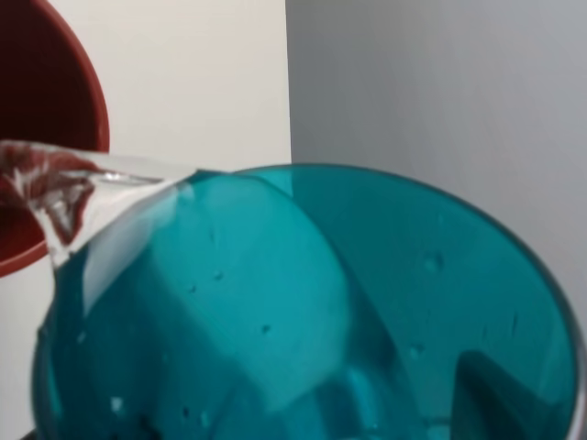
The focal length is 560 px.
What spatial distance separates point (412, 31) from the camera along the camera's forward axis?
0.41 metres

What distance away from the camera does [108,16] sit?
245 millimetres

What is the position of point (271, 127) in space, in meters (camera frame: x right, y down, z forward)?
(-0.013, -0.053, 0.319)

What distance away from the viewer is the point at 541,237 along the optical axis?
0.34m

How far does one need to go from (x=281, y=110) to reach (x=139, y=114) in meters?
0.10

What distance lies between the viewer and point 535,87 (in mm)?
353

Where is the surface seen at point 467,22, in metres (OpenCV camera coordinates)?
(0.116, -0.135, 0.382)

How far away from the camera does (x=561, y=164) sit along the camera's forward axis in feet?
1.12

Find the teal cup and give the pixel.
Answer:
[275,311]

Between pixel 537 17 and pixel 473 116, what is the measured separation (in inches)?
2.75

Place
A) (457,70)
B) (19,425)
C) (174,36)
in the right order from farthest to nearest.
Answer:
1. (457,70)
2. (174,36)
3. (19,425)

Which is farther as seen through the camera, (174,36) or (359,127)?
(359,127)

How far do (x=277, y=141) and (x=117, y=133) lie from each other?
0.10 m

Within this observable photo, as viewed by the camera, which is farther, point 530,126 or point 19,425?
point 530,126

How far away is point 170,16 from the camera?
10.66 inches

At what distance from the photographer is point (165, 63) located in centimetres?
26.6

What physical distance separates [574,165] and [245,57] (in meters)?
0.20

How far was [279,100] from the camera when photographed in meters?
0.33
